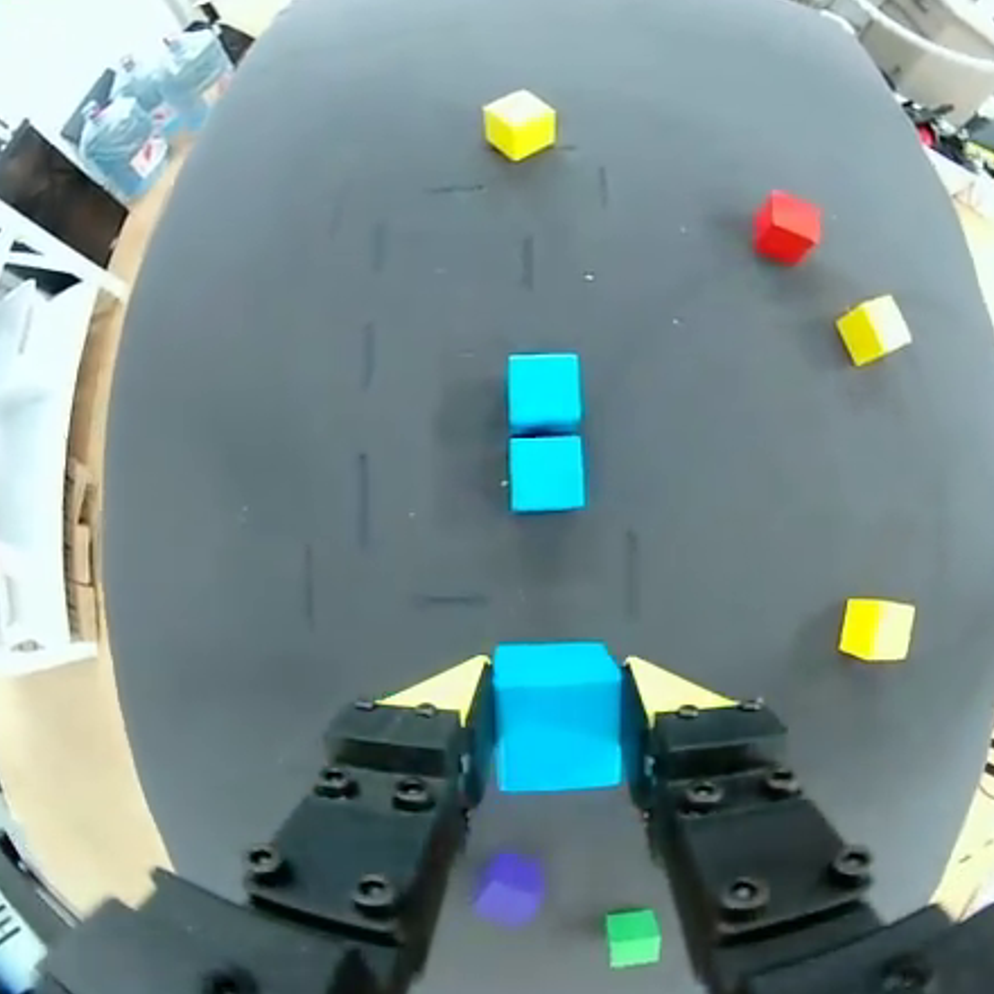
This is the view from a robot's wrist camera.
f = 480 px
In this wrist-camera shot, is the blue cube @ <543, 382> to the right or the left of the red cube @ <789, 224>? left
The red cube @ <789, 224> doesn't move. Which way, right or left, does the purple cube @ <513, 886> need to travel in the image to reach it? right
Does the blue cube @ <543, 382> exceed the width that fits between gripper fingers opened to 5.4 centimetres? nope
